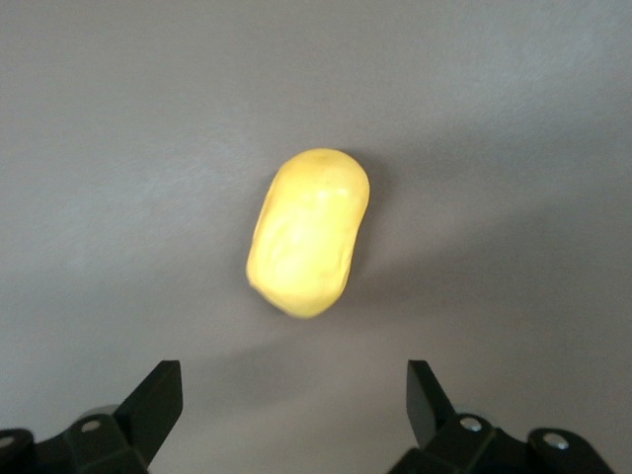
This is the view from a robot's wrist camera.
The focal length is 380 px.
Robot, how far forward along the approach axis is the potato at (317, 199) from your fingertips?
Approximately 0.046 meters
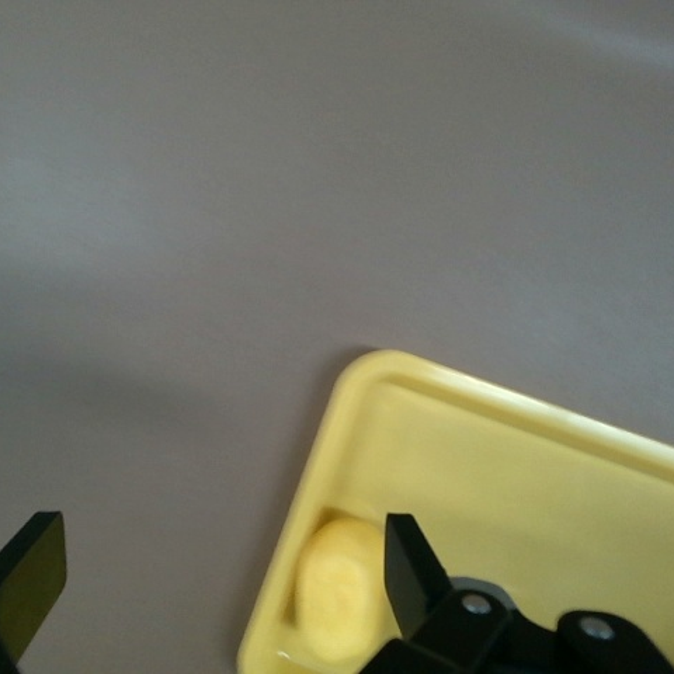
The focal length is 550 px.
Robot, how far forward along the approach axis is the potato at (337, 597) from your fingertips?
Approximately 0.176 meters
